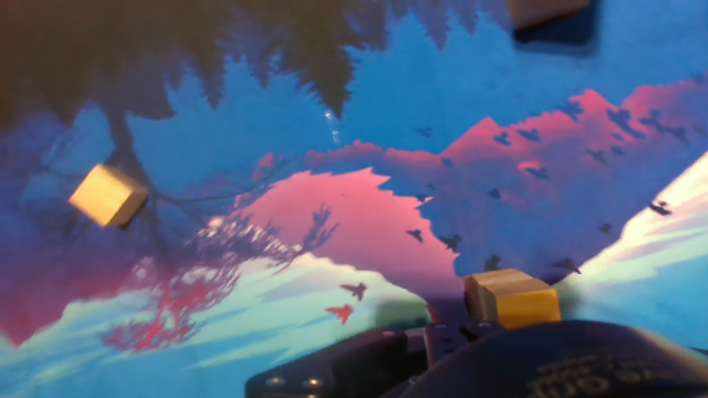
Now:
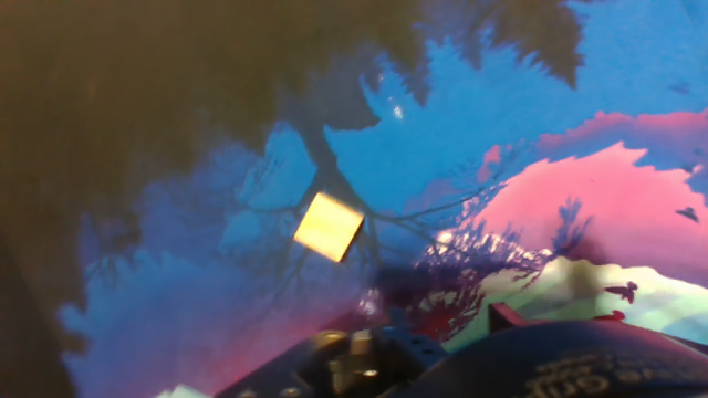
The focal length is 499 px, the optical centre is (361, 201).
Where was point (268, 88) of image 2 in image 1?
[84, 71]
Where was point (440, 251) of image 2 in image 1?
[210, 234]
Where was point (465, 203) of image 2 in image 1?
[237, 197]
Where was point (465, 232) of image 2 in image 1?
[233, 221]
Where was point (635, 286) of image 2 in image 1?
[365, 287]
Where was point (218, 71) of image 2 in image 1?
[44, 49]
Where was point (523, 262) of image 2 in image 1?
[277, 253]
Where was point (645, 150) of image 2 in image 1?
[389, 177]
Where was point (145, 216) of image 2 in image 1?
out of view
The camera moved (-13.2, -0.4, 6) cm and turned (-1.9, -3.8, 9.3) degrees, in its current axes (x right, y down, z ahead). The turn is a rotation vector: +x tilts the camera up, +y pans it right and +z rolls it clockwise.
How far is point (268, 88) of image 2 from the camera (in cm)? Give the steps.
Same point in image 1: (84, 71)
Lens distortion: small
Corrected for the turn = (84, 71) rotated by (1.9, 3.8, -9.3) degrees = (106, 101)
Parallax in x = 106 − 268 = -162 px
Pixels from centre = 106 − 361 = -255 px
Depth = (focal length × move right − pixels from centre × move ahead) ÷ parallax = (499 × (-13.2) − (-255) × 6) ÷ (-162) = (-6586.8 − (-1530)) ÷ (-162) = -5056.8 ÷ (-162) = 31.2 cm
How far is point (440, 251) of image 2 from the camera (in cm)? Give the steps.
Same point in image 1: (210, 234)
Lens distortion: small
Corrected for the turn = (210, 234) rotated by (1.9, 3.8, -9.3) degrees = (251, 238)
Parallax in x = 251 − 440 = -189 px
Pixels from centre = 251 − 361 = -110 px
Depth = (focal length × move right − pixels from centre × move ahead) ÷ parallax = (499 × (-13.2) − (-110) × 6) ÷ (-189) = (-6586.8 − (-660)) ÷ (-189) = -5926.8 ÷ (-189) = 31.4 cm
